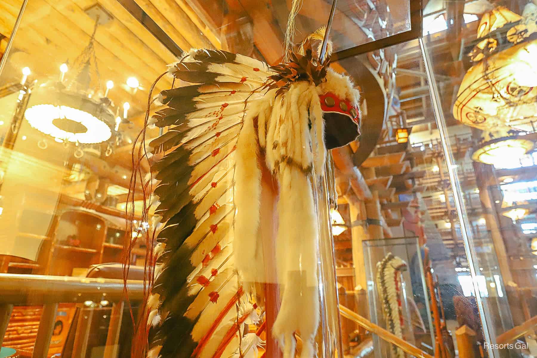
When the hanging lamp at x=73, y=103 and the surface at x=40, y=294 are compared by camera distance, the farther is the hanging lamp at x=73, y=103.
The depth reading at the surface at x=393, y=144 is 458 centimetres.
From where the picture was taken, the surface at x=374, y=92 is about 424 centimetres away.
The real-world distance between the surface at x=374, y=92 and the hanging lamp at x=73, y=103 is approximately 325 centimetres.
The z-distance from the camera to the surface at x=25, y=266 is 282 centimetres.
